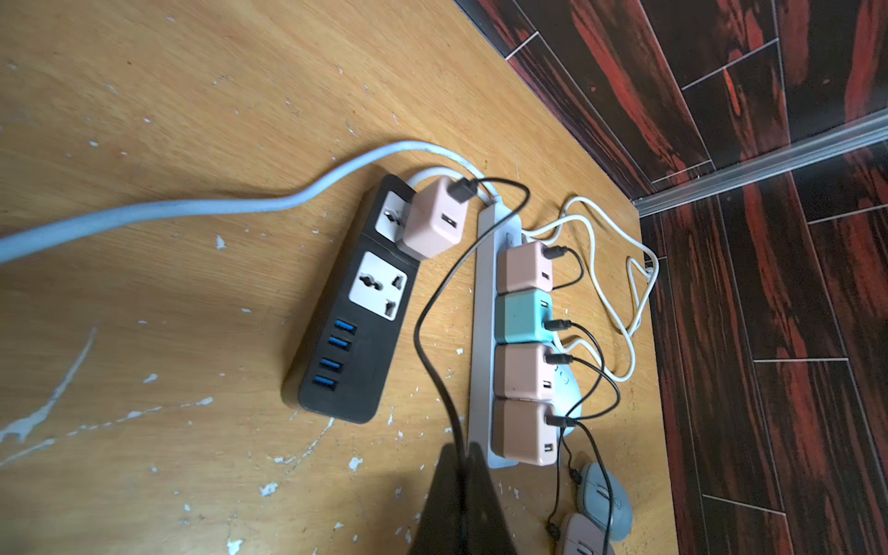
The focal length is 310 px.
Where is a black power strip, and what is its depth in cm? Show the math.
Pixel: (337, 374)
Edges: (325, 414), (395, 176)
Apparent size = sqrt((395 - 325)^2 + (414 - 176)^2) = 248 px
Real size ≈ 15.3 cm
Depth = focal length * real size / apparent size = 310 * 15.3 / 248 = 19.1 cm
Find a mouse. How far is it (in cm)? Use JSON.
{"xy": [593, 502], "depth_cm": 35.1}
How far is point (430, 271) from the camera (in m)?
0.277
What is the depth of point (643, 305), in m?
0.564
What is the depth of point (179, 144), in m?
0.170
